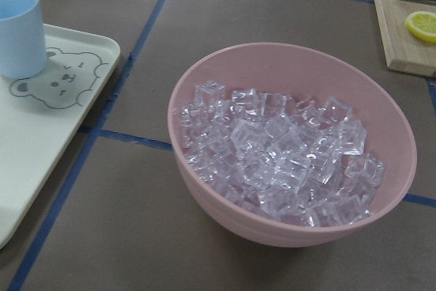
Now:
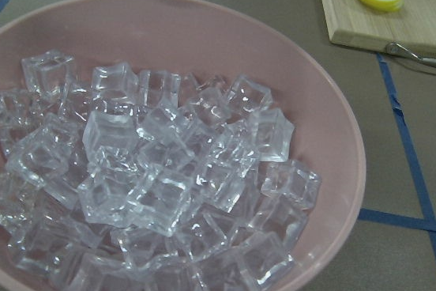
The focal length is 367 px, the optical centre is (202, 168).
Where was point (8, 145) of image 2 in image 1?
[191, 138]
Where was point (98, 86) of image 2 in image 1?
[238, 103]
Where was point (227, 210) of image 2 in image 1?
[324, 183]
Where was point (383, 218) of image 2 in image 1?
[427, 202]
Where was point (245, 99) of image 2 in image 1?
[334, 113]
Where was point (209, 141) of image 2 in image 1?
[310, 139]
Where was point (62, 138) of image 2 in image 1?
[221, 135]
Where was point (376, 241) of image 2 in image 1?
[421, 217]
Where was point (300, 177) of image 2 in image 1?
[371, 165]
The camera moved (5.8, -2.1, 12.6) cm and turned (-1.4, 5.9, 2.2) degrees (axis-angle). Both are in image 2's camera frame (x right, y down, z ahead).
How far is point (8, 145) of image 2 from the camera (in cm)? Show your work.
Same point in image 1: (191, 138)
Lens distortion: small
Corrected for the turn = (191, 138) rotated by (1.4, -5.9, -2.2) degrees = (152, 130)
Parallax in x = 152 - 8 = 144 px
Pixels from centre = 152 - 202 = -50 px
Depth = (focal length * move right - pixels from centre * move ahead) / parallax = (367 * 5.8 - (-50) * 12.6) / 144 = (2128.6 - (-630)) / 144 = 2758.6 / 144 = 19.2 cm
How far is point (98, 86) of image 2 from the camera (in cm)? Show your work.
Same point in image 1: (238, 103)
Lens distortion: small
Corrected for the turn = (238, 103) rotated by (1.4, -5.9, -2.2) degrees = (197, 93)
Parallax in x = 197 - 98 = 99 px
Pixels from centre = 197 - 202 = -5 px
Depth = (focal length * move right - pixels from centre * move ahead) / parallax = (367 * 5.8 - (-5) * 12.6) / 99 = (2128.6 - (-63)) / 99 = 2191.6 / 99 = 22.1 cm
